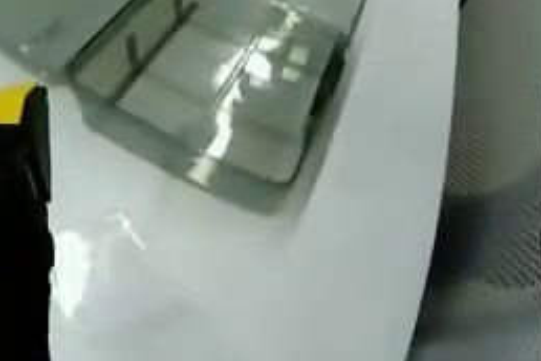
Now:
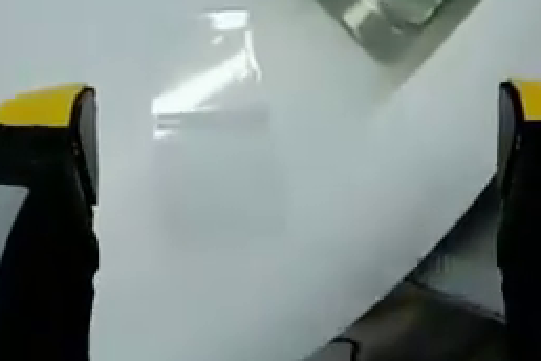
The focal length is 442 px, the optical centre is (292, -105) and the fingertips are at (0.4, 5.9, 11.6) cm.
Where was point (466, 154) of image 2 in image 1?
[390, 264]
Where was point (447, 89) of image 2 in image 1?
[342, 216]
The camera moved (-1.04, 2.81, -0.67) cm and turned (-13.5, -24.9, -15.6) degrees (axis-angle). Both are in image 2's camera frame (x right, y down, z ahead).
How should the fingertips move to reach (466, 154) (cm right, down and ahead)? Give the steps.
Same point in image 1: (390, 264)
Lens distortion: too large to triangulate
Depth by eye ≈ 17.4 cm
Right of the camera ≈ 8.4 cm
Down from the camera ≈ 12.4 cm
From the fingertips = (right, down, depth) - fingertips = (8.4, 12.4, 17.4) - (0.4, 5.9, 11.6) = (8.0, 6.5, 5.8) cm
Is that point where the fingertips would close? no
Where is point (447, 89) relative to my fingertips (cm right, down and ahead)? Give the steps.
Same point in image 1: (342, 216)
Lens distortion: too large to triangulate
Depth by eye ≈ 19.7 cm
Right of the camera ≈ 7.8 cm
Down from the camera ≈ 9.7 cm
From the fingertips = (right, down, depth) - fingertips = (7.8, 9.7, 19.7) - (0.4, 5.9, 11.6) = (7.4, 3.8, 8.1) cm
Is that point where the fingertips would close? no
